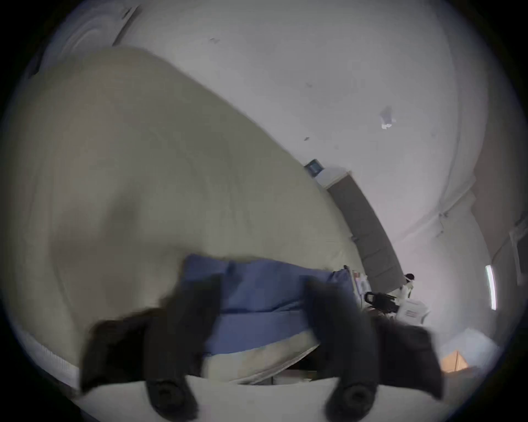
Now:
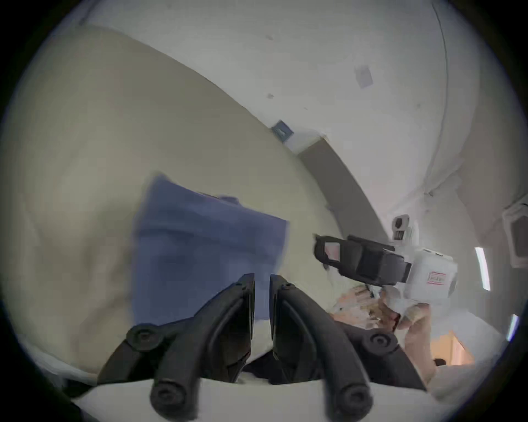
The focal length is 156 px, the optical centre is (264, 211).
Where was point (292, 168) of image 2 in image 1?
[325, 207]
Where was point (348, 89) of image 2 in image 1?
[373, 128]
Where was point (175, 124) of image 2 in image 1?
[263, 191]
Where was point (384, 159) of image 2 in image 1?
[401, 187]
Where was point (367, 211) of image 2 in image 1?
[384, 243]
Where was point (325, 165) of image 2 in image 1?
[350, 200]
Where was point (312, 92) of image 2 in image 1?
[343, 133]
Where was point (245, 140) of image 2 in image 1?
[296, 190]
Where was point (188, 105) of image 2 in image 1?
[259, 163]
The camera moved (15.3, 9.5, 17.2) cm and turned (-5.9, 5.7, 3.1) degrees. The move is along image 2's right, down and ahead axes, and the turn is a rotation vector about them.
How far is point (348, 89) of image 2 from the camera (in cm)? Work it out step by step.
Match in image 1: (373, 128)
Lens distortion: too large to triangulate
Depth by eye ≈ 90.5 cm
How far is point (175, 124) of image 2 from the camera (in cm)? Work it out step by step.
Match in image 1: (263, 191)
Lens distortion: too large to triangulate
Depth by eye ≈ 28.7 cm
